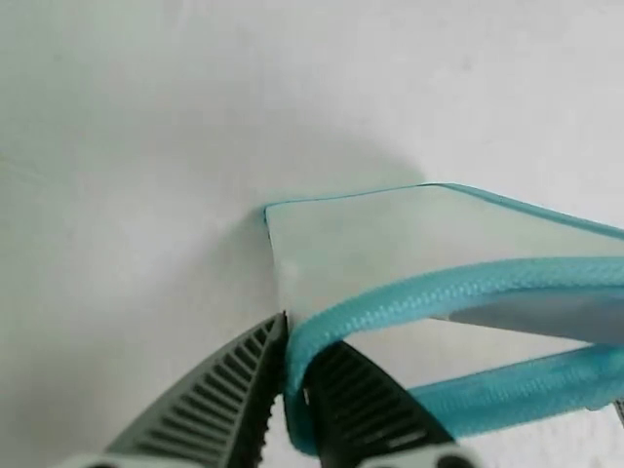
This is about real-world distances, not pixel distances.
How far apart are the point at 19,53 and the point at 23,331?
18.1cm

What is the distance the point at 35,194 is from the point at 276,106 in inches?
6.51

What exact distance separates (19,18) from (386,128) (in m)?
0.257

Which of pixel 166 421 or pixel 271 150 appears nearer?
pixel 166 421

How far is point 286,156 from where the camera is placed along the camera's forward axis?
295mm

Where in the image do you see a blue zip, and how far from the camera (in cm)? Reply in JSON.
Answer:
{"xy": [459, 283], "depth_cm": 11.7}

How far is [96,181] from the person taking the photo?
0.939 ft

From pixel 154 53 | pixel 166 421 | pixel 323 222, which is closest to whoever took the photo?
pixel 166 421

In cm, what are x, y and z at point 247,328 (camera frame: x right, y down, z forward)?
(-4.2, 5.8, 28.2)

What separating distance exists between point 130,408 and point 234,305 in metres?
0.089

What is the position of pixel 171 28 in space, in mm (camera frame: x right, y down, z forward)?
(-95, -140, 298)

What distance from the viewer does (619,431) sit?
302 mm

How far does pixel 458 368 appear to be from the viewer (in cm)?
29.0

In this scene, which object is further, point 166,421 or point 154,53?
point 154,53

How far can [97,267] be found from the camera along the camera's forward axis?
28.2 centimetres

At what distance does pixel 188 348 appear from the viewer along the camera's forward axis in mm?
281

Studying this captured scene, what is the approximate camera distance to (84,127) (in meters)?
0.289

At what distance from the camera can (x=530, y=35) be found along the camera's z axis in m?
0.312
